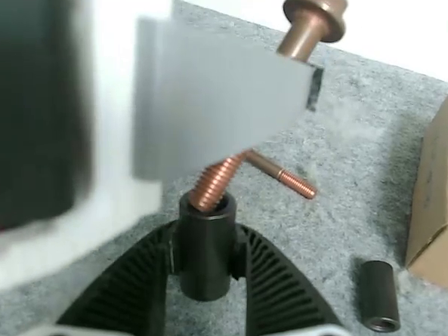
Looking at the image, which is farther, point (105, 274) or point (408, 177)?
point (408, 177)

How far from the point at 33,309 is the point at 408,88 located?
1.249 feet

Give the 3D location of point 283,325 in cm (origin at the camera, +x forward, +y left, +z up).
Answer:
(8.1, -1.4, -3.7)

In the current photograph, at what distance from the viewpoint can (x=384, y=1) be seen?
370 mm

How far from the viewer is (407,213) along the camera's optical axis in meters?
0.239

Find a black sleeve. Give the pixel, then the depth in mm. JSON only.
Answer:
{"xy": [203, 248], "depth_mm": 110}

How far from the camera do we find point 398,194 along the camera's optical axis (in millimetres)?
252

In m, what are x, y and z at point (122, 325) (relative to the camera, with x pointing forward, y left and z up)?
(0.079, 0.023, -0.036)

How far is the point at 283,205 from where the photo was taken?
23.5 centimetres

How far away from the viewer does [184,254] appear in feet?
0.374

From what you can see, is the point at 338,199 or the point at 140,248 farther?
the point at 338,199

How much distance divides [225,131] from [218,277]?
68 millimetres

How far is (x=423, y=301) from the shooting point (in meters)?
0.193

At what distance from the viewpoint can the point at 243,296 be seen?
0.187m

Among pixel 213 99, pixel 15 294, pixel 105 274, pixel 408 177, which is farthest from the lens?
pixel 408 177

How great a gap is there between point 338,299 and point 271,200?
76mm

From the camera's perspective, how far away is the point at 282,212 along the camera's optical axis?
0.231 m

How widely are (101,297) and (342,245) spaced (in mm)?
169
